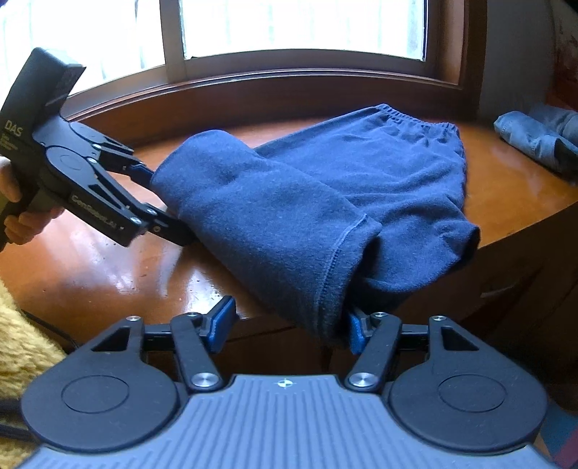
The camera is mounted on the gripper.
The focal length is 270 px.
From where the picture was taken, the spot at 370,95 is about 50.1 cm away.
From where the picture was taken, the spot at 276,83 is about 42.5 cm away.
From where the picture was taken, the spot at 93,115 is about 32.8 cm away.
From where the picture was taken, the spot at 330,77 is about 45.1 cm away.
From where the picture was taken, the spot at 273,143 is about 30.5 cm away.
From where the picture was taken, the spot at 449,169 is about 24.3 cm away.
